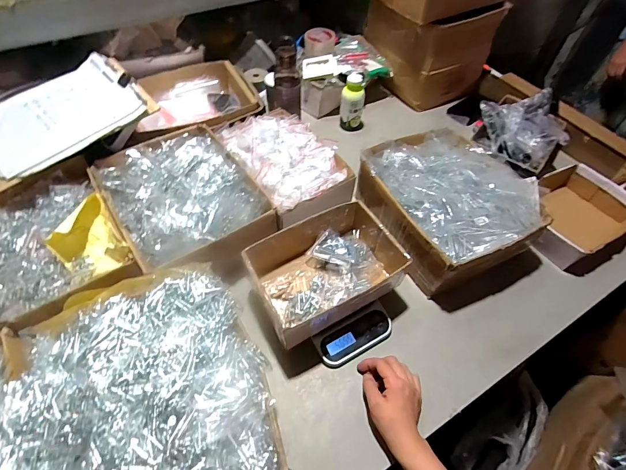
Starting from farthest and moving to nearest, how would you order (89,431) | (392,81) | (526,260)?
(392,81)
(526,260)
(89,431)

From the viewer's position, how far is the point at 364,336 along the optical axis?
0.598 metres

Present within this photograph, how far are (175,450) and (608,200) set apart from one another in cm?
94.4

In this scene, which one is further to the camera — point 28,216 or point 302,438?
point 28,216

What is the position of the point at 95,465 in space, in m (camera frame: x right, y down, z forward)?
(-0.229, 0.241, 0.355)

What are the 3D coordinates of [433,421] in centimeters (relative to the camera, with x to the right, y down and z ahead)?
(19.0, 29.3, 53.2)

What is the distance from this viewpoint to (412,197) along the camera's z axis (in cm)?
65.1

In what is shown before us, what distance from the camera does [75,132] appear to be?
0.652m

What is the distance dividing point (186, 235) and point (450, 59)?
802 mm

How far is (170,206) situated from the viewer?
2.080 feet

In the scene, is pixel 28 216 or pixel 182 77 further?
pixel 182 77

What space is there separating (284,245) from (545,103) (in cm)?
73.0

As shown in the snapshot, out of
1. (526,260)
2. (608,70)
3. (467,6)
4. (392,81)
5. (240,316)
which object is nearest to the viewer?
(240,316)

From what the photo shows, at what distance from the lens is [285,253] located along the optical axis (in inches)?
25.03

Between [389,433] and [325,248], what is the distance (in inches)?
12.24

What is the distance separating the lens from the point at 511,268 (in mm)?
711

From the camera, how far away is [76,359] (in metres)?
0.431

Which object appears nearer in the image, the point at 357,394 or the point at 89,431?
the point at 89,431

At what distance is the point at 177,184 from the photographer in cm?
65.9

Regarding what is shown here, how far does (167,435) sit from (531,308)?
0.637 metres

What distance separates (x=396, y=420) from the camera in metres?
0.480

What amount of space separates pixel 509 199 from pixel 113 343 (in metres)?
0.699

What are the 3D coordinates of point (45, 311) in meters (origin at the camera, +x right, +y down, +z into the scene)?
(-0.399, 0.114, 0.506)
